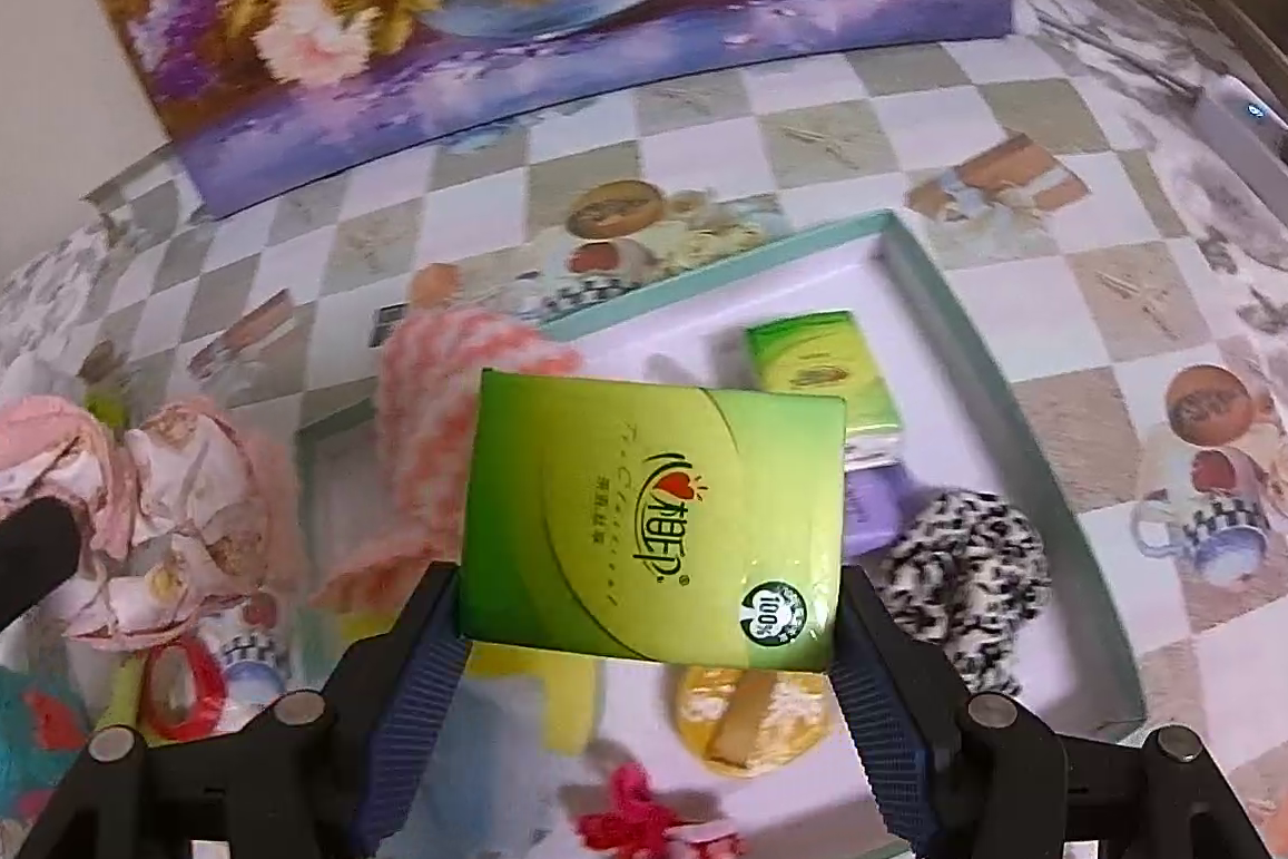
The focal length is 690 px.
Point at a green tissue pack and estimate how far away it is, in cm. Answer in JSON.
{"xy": [635, 520], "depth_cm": 10.8}
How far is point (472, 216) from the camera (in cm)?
37.4
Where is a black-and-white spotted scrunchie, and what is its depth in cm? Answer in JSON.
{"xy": [962, 581], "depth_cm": 19.7}
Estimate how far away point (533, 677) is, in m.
0.200
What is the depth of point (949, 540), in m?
0.208
